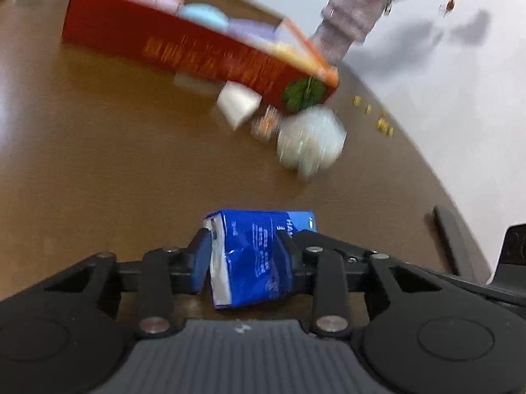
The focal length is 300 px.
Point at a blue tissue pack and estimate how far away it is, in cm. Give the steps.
Position in the image: (251, 263)
Edges: (257, 210), (269, 300)
Apparent size = √((269 − 257)² + (300 − 210)²) = 91 px
True size ≈ 4.7 cm
Distance from the camera = focal length × true size / apparent size = 300 × 4.7 / 91 = 15.5 cm
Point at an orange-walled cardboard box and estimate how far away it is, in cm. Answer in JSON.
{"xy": [102, 21], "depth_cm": 23.7}
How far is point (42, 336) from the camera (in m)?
0.046
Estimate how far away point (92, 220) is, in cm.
15.5
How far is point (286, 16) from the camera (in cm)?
125.0
